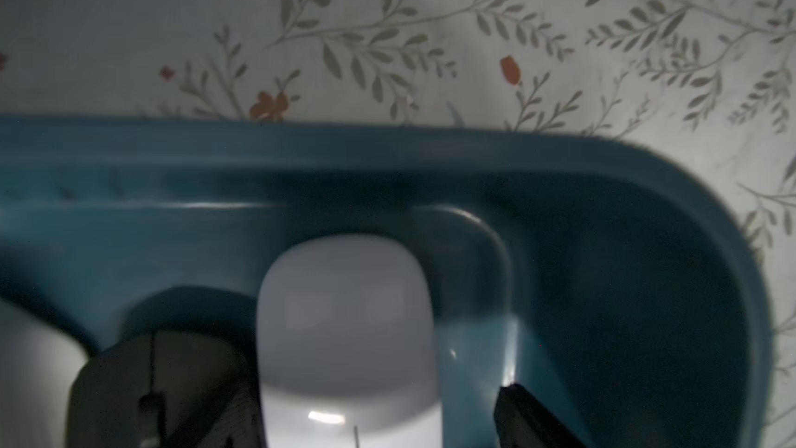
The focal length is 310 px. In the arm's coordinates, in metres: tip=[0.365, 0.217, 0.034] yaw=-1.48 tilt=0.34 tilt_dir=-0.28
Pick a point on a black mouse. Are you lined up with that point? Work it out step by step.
Black mouse: pixel (138, 372)
Spot straight below the gripper: (379, 400)
Offset right in the image ≈ -0.069 m
Offset up in the image ≈ 0.010 m
Image right, in the arm's axes = (cos(yaw), sin(yaw)) = (cos(-1.48), sin(-1.48)) = (0.091, -0.996)
Image up, in the arm's axes = (-sin(yaw), cos(yaw)) = (0.996, 0.091)
Move = offset right × image right + offset up × image up = -0.069 × (0.091, -0.996) + 0.010 × (0.996, 0.091) = (0.004, 0.070) m
Target = tip + move = (0.365, 0.217) + (0.004, 0.070) = (0.369, 0.287) m
Distance to move = √(0.004² + 0.070²) = 0.070 m
Lined up (within 0.02 m)? 0.070 ≥ 0.02, so no
